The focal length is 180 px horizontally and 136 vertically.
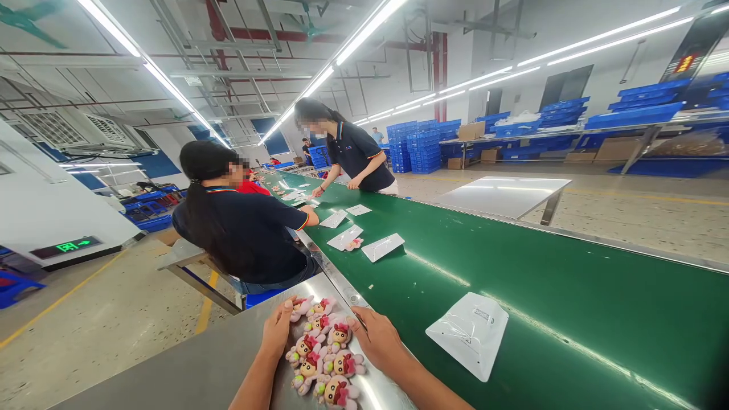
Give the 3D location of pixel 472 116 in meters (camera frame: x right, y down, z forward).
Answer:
(3.187, -3.470, 5.010)

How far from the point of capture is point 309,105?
3.319ft

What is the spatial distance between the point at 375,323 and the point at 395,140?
13.421ft

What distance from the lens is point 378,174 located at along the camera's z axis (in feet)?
3.936

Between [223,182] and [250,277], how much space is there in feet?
1.702

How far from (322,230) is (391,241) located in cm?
37.2

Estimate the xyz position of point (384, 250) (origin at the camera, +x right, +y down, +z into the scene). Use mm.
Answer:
(83, 182, 599)

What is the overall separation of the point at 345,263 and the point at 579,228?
2205 millimetres

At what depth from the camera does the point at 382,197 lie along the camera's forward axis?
4.182 ft

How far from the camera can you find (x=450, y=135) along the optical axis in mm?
3722

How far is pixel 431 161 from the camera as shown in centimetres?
378.0

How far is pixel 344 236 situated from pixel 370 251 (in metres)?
0.158

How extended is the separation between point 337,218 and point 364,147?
58.0cm

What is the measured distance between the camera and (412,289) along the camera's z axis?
45.7cm

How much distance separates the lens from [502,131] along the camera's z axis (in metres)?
2.786

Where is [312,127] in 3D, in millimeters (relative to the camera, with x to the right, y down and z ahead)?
(-275, -639, 1053)

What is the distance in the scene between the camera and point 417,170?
3.921 meters

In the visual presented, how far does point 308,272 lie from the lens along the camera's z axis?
0.867 meters
